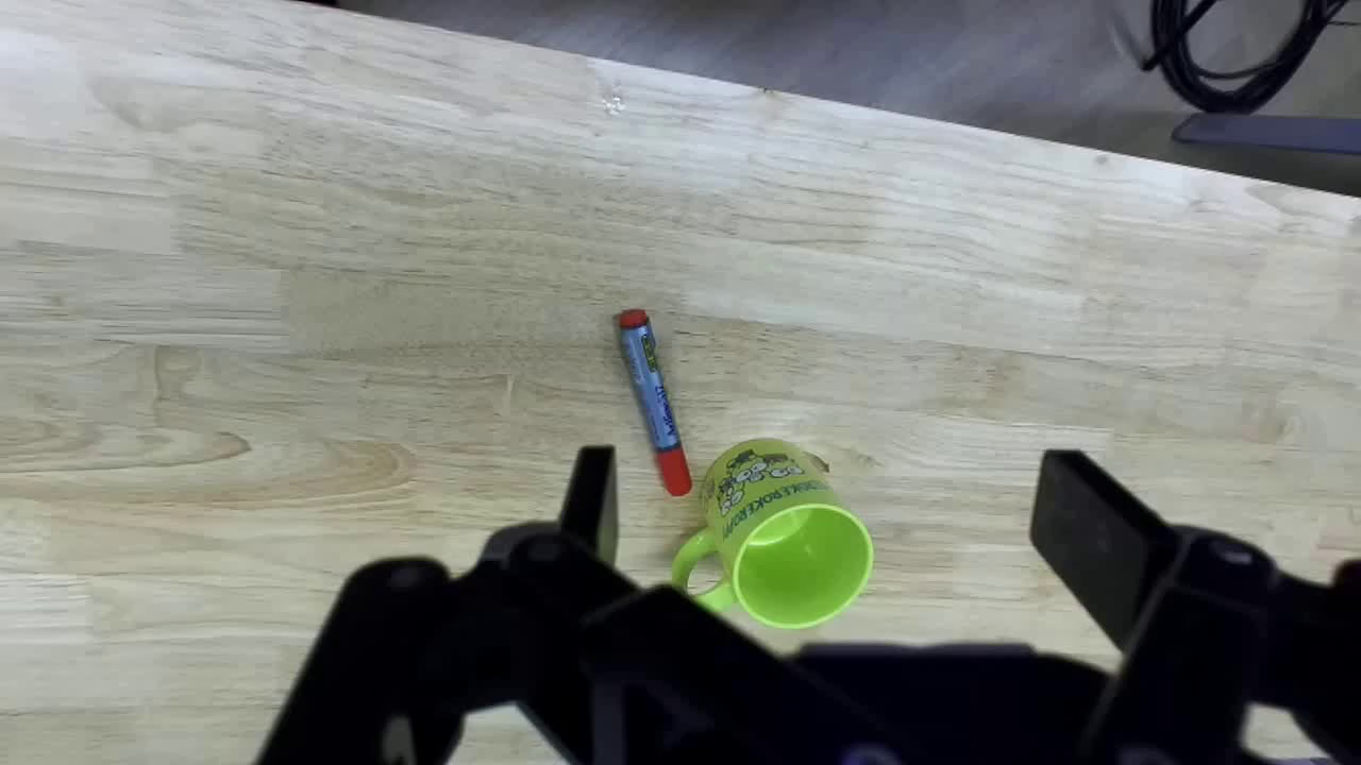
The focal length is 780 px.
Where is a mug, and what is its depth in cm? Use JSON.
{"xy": [802, 562], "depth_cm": 50.9}
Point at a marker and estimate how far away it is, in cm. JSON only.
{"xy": [653, 396], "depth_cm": 48.5}
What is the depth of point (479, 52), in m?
0.418
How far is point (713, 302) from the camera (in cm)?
49.2
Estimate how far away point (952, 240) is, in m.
0.508
